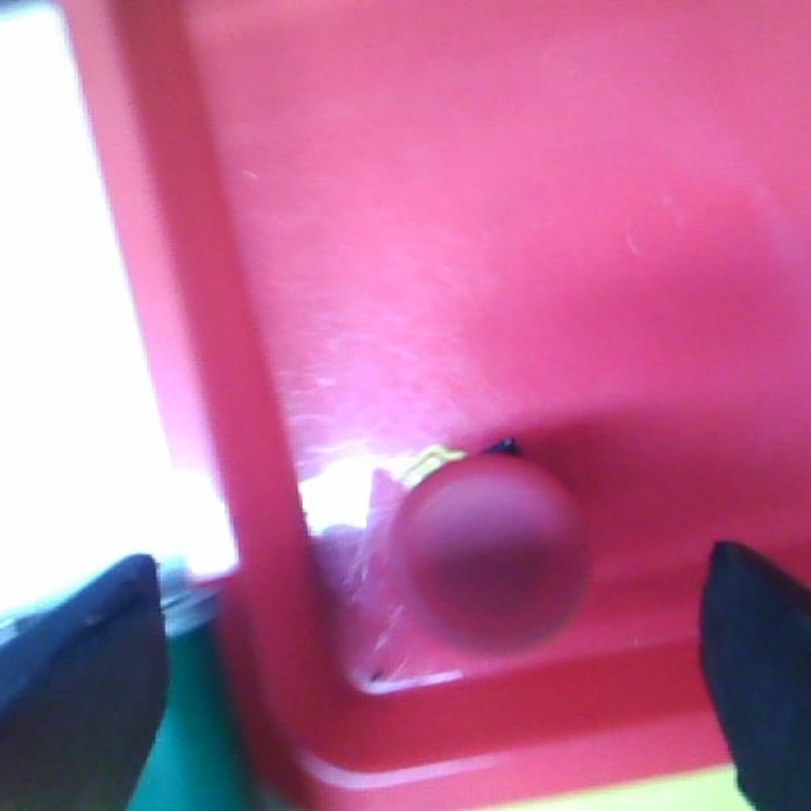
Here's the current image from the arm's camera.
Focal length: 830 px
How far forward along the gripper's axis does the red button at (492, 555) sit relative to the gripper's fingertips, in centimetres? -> 3.6
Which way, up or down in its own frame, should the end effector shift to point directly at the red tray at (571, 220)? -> up
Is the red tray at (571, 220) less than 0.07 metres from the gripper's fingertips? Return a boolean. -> False
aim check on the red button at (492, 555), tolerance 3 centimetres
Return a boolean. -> True
